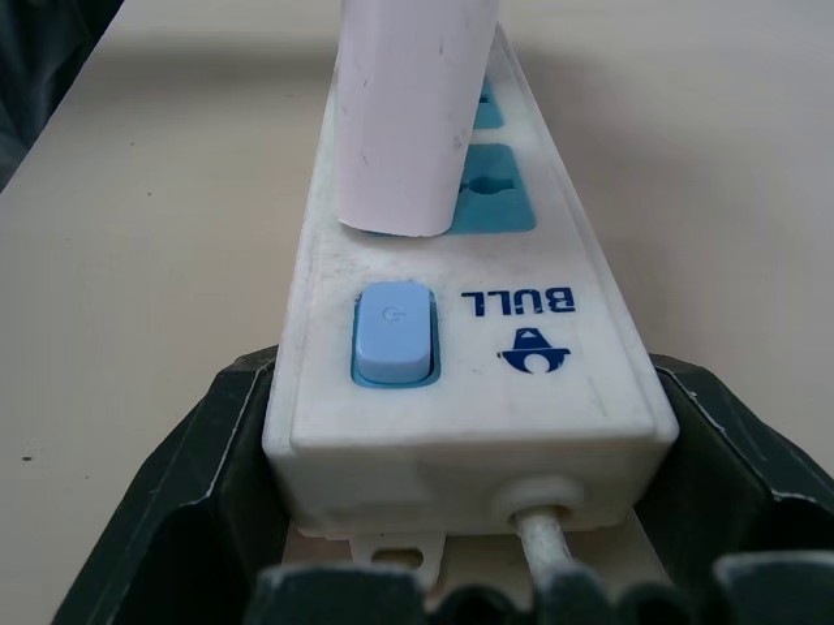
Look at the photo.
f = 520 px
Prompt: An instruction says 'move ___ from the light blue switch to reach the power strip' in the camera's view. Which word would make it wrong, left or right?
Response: left

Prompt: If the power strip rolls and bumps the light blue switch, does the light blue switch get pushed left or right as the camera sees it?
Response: left

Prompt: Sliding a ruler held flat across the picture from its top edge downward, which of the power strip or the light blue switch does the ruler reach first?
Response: the light blue switch

